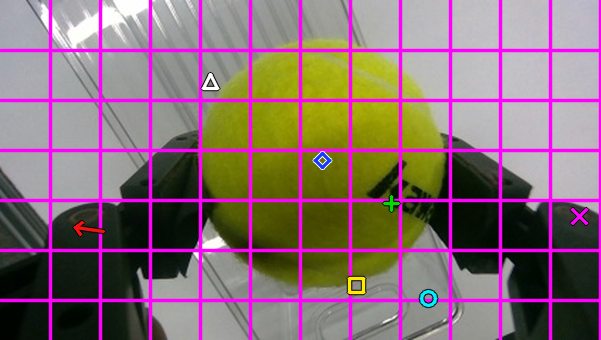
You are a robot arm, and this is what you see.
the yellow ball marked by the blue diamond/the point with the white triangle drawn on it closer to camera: the yellow ball marked by the blue diamond
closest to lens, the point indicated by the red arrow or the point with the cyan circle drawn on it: the point indicated by the red arrow
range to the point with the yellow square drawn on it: 9 inches
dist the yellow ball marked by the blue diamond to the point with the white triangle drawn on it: 6 inches
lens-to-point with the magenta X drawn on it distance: 3 inches
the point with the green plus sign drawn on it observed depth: 2 inches
